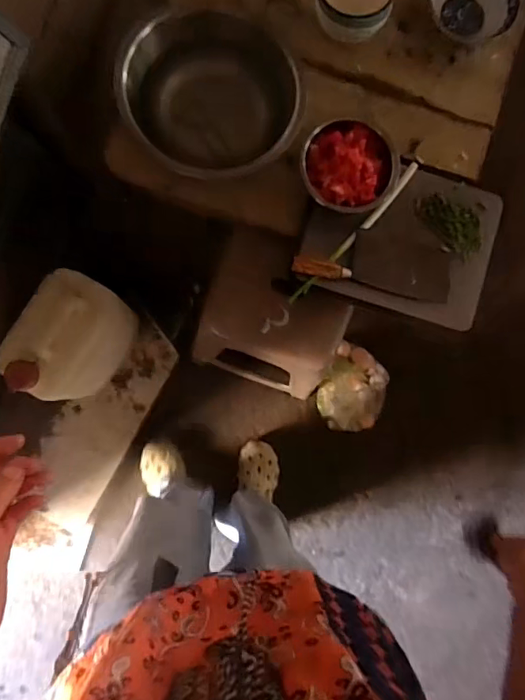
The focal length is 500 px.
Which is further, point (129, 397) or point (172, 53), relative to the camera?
point (129, 397)

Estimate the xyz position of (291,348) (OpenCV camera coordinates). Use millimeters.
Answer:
(59, -2, 1033)

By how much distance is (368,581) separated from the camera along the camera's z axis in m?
1.37

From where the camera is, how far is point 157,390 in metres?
1.36

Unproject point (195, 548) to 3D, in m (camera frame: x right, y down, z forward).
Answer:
(-0.108, 0.322, 0.814)

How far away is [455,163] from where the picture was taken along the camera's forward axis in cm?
96.3

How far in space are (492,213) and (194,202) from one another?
552mm

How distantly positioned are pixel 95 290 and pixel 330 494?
86.7 cm

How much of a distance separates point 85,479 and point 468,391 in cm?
109.6

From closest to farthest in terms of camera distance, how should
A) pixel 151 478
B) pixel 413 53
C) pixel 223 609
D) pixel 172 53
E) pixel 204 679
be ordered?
pixel 204 679 → pixel 223 609 → pixel 172 53 → pixel 413 53 → pixel 151 478

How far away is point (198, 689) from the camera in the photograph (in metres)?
0.30

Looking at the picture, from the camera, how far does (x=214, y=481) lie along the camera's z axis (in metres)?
1.44

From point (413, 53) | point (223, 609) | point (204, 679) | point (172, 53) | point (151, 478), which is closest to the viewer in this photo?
point (204, 679)

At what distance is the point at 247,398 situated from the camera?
1.41 meters

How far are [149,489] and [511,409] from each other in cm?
103.5

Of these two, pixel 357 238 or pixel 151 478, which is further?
pixel 151 478

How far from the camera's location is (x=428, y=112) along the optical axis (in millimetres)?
961

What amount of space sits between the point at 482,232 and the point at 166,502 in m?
0.75

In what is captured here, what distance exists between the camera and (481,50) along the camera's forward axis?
3.192 ft

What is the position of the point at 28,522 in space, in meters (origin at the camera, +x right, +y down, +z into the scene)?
(-0.616, 0.456, 1.325)

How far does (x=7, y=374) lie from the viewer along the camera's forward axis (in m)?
1.01

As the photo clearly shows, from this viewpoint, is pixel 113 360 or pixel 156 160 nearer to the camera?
pixel 156 160

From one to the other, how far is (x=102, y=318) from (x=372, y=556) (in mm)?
965
